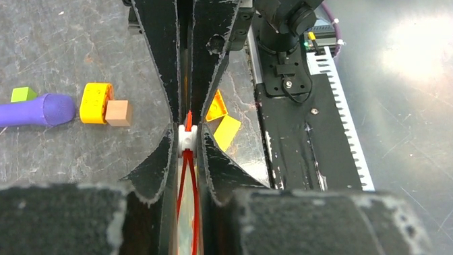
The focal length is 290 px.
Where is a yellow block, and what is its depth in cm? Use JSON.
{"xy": [98, 93], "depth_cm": 42.1}
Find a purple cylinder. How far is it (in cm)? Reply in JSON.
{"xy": [48, 110], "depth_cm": 40.8}
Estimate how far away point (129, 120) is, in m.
0.43
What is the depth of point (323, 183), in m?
0.38
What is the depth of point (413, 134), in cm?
40.5
